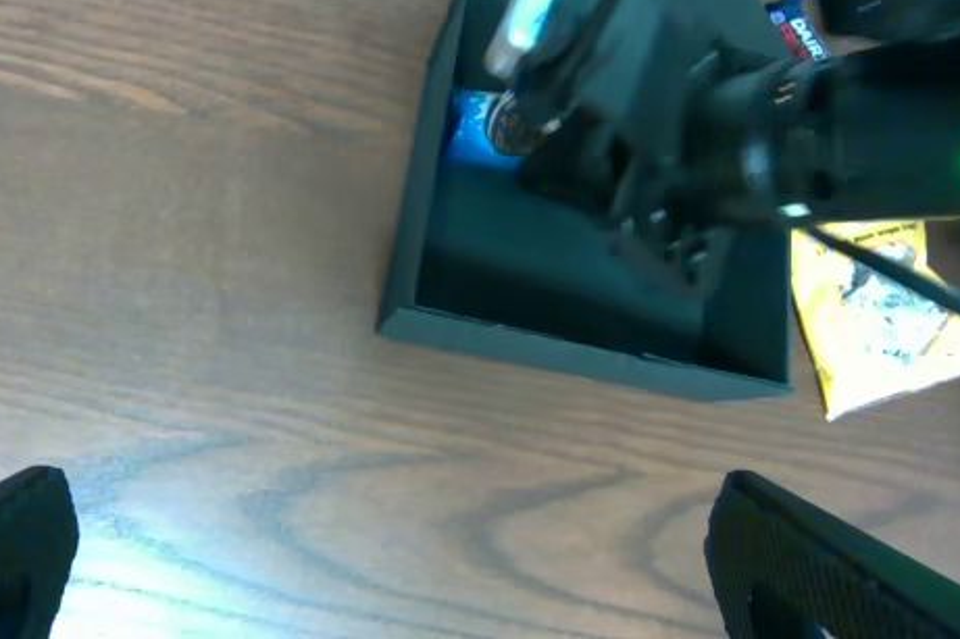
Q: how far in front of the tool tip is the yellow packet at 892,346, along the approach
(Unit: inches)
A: Roughly 10.4 in.
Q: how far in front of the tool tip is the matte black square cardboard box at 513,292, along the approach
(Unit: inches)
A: Roughly 11.1 in.
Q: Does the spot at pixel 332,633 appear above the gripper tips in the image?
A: No.
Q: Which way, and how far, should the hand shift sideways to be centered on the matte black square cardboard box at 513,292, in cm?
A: Right: 7.5 cm.
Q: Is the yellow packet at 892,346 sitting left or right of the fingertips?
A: Right.
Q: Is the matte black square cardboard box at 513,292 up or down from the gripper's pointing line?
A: Down.
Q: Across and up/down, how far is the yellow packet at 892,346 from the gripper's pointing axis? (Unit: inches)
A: Right: 11.8 in / down: 5.7 in.
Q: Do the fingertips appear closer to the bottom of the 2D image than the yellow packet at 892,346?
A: Yes.
